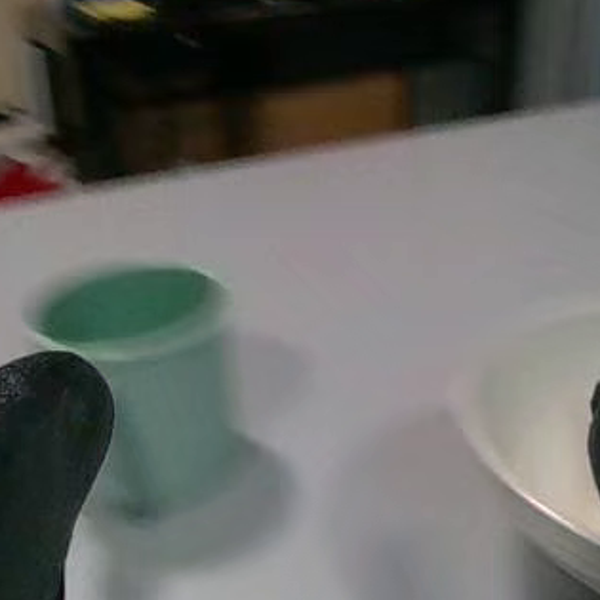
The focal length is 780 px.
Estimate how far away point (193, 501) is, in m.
0.334
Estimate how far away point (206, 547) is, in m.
0.316
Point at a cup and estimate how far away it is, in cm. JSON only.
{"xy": [155, 461], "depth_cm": 31.3}
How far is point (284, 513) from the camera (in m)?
0.330
